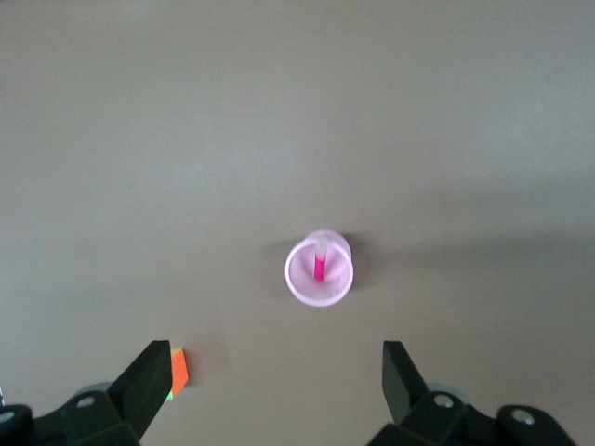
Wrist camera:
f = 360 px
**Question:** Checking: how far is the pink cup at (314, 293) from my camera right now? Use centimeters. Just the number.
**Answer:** 51.5

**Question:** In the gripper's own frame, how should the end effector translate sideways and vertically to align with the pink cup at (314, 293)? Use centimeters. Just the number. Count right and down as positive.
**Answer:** (3.0, 6.3)

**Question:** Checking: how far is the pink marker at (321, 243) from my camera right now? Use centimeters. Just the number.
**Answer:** 46.2

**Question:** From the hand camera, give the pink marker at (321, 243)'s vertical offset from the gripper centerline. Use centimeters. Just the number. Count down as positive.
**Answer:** -1.4

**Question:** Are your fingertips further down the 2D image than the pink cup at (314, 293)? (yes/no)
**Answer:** Yes

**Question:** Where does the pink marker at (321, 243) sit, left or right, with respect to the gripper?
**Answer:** right

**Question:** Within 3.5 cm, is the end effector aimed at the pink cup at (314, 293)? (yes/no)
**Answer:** No

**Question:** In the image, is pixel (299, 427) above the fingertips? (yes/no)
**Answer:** No

